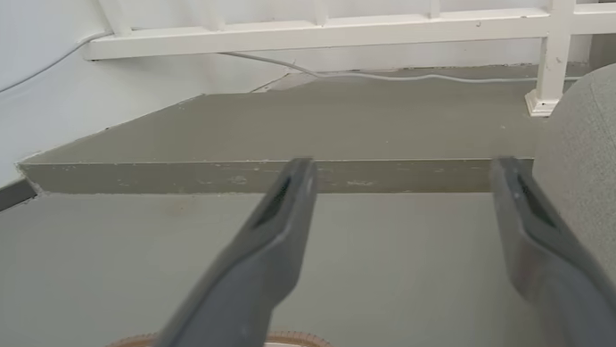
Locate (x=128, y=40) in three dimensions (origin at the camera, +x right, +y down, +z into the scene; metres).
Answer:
(-0.326, -0.246, 0.850)

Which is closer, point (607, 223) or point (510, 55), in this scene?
point (607, 223)

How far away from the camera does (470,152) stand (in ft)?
2.236

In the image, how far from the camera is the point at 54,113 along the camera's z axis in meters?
0.925

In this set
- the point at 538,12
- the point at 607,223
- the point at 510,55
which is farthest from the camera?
the point at 510,55

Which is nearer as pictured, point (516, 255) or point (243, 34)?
point (516, 255)

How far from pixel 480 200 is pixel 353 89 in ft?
1.218

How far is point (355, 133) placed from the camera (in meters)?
0.792

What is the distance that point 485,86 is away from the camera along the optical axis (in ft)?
2.714

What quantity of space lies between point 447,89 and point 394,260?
38.8cm

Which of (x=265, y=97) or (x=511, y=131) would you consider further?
(x=265, y=97)

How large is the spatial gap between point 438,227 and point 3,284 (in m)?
0.711

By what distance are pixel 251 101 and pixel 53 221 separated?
1.409 feet

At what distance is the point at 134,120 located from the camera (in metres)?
0.995

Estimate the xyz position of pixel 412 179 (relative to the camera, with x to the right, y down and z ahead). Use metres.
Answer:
(0.175, 0.011, 0.725)

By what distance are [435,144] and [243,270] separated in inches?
26.82

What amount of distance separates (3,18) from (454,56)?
839 millimetres

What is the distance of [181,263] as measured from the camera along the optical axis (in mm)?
749

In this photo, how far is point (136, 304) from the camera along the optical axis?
706 millimetres

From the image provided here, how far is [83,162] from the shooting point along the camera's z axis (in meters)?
0.905

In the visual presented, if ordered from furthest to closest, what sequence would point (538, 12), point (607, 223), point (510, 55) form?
point (510, 55) > point (538, 12) > point (607, 223)

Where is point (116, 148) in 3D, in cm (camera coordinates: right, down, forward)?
(-36.6, -5.1, 91.9)

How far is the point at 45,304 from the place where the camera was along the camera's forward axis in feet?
2.460
